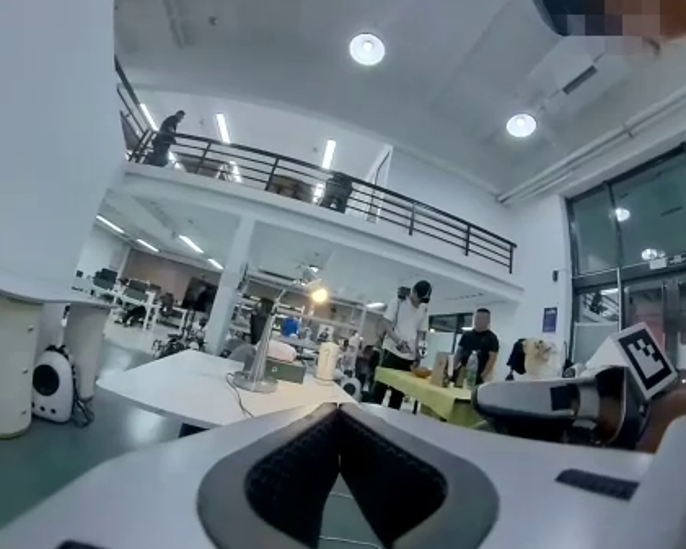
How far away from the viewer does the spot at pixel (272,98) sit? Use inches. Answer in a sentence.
In this image, the depth of the spot at pixel (272,98) is roughly 164.9 inches.
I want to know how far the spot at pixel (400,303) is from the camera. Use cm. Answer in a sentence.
The depth of the spot at pixel (400,303) is 275.8 centimeters.
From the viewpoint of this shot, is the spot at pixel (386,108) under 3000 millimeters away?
no
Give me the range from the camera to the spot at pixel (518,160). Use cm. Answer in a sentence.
Seen from the camera, the spot at pixel (518,160) lies at a depth of 458.3 centimeters.
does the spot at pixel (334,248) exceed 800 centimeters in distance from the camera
no
